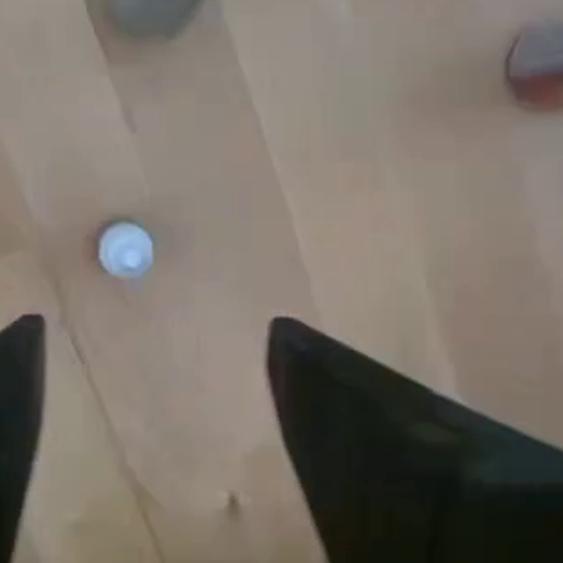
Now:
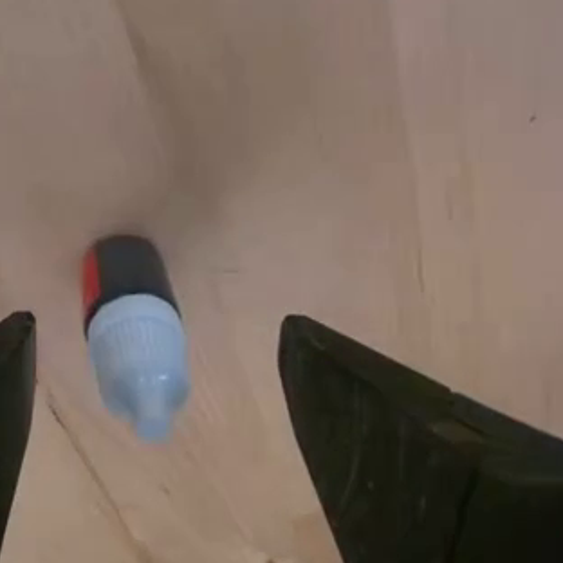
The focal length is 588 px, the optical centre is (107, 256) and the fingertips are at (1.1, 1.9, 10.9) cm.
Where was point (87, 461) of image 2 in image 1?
[96, 392]
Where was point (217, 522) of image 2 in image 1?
[191, 458]
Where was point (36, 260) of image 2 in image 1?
[66, 226]
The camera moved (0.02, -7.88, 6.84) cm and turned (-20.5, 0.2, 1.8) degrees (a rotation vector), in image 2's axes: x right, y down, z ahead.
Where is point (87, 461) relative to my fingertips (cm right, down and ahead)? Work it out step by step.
Match in image 1: (96, 392)
Lens distortion: small
Without the rotation = (96, 392) rotated by (20.5, -0.2, -1.8) degrees = (95, 179)
Shift in y = 179 - 461 = -282 px
Pixels from centre = 179 - 256 = -77 px
Depth = (focal length * move down - pixels from centre * move ahead) / shift = (588 * (-7.88) - (-77) * 6.84) / (-282) = (-4633.44 - (-526.68)) / (-282) = -4106.76 / (-282) = 14.6 cm
Right of the camera = (x - centre x) * depth / focal length = (87 - 107) * 14.6 / 588 = -0.5 cm
Down from the camera = (y - centre y) * depth / focal length = (461 - 256) * 14.6 / 588 = 5.1 cm
Offset = (right, down, depth) - fingertips = (-0.5, 5.1, 14.6) - (1.1, 1.9, 10.9) = (-1.6, 3.2, 3.7) cm
Would closing now pinch that exact spot? no
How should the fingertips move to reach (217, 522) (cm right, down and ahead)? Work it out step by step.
Match in image 1: (191, 458)
Lens distortion: small
Without the rotation = (191, 458) rotated by (20.5, -0.2, -1.8) degrees = (187, 238)
Shift in y = 238 - 522 = -284 px
Pixels from centre = 238 - 256 = -18 px
Depth = (focal length * move down - pixels from centre * move ahead) / shift = (588 * (-7.88) - (-18) * 6.84) / (-284) = (-4633.44 - (-123.12)) / (-284) = -4510.32 / (-284) = 15.9 cm
Right of the camera = (x - centre x) * depth / focal length = (217 - 107) * 15.9 / 588 = 3.0 cm
Down from the camera = (y - centre y) * depth / focal length = (522 - 256) * 15.9 / 588 = 7.2 cm
Offset = (right, down, depth) - fingertips = (3.0, 7.2, 15.9) - (1.1, 1.9, 10.9) = (1.9, 5.3, 5.0) cm
Would closing now pinch that exact spot? no
